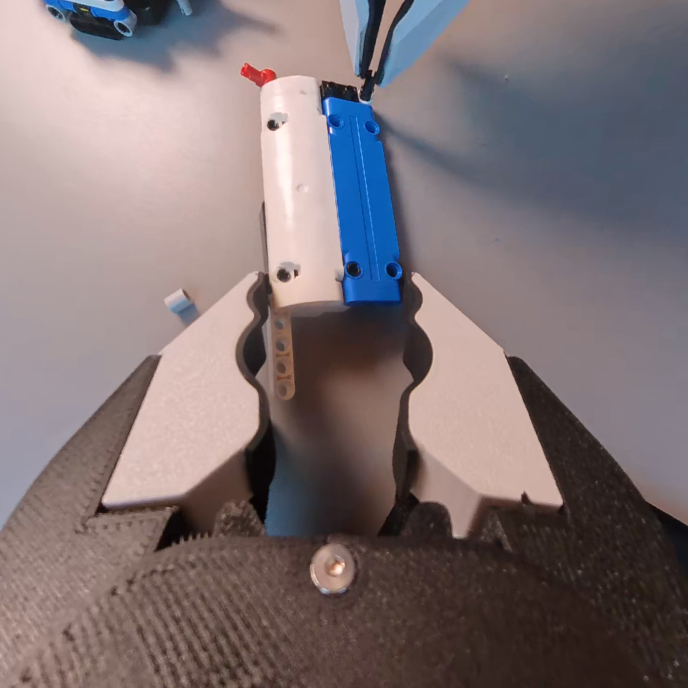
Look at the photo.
<question>Who is nearer to the camera, the point at (523,386) or the point at (107,268)? Answer in JSON.</question>
<answer>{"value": "point at (523,386)"}</answer>
<question>Determine the additional camera distance of the point at (34,111) over the point at (244,438). (in centimeters) Answer in JSON.</question>
<answer>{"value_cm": 8.4}</answer>
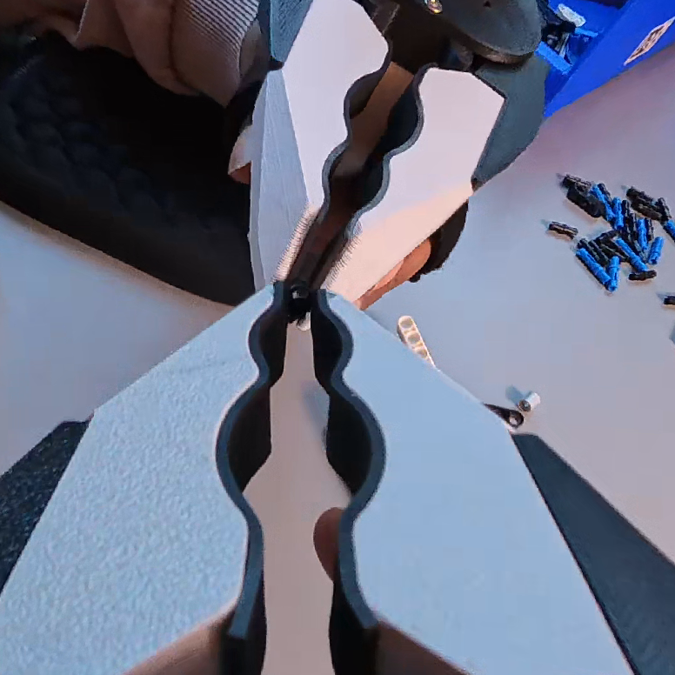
<question>Who is nearer to the camera, the point at (457,193) or the point at (459,331)? Answer in JSON.</question>
<answer>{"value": "point at (457,193)"}</answer>
<question>Determine the additional camera distance of the point at (157,338) over the point at (507,435). (in centimeters) Answer in JSON.</question>
<answer>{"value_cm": 20.1}</answer>
